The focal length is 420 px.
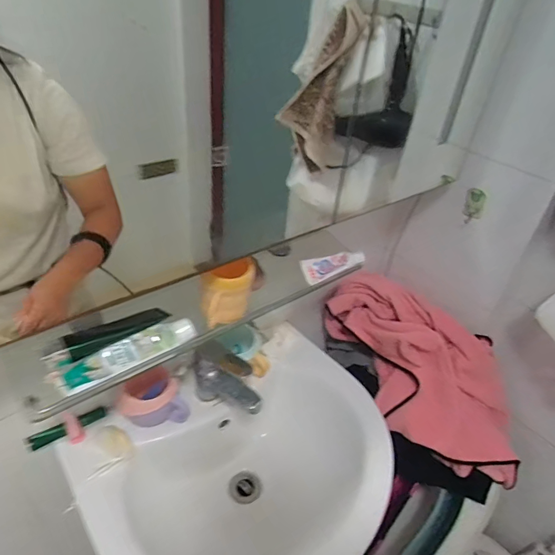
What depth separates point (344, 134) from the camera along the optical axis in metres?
0.992

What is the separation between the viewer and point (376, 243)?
103.6 cm

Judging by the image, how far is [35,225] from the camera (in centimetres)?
76.0

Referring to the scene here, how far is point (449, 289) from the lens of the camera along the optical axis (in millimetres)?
985

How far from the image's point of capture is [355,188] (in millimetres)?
1041

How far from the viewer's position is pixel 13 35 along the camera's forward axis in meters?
1.428

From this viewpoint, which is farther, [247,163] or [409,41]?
[247,163]

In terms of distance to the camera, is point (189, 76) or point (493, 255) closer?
point (493, 255)

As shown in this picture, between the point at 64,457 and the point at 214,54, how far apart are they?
58.78 inches

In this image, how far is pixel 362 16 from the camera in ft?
2.875

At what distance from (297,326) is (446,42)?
0.675 m

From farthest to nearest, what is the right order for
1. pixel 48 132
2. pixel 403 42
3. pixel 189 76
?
pixel 189 76 → pixel 403 42 → pixel 48 132

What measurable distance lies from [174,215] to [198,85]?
641 millimetres

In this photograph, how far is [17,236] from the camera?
0.748m

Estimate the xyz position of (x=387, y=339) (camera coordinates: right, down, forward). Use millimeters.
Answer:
(237, 135, 898)

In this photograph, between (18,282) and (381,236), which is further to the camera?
(381,236)

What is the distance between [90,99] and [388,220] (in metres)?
1.347

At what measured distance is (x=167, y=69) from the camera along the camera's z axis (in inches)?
64.37

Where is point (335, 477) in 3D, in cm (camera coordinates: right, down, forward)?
(10.2, 35.2, 73.1)

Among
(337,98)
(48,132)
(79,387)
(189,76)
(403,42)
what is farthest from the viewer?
(189,76)

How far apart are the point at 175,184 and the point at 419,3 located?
1.395m

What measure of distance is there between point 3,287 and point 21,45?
1159 mm

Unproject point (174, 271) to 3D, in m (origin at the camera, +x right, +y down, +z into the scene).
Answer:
(-0.563, -0.033, 2.269)
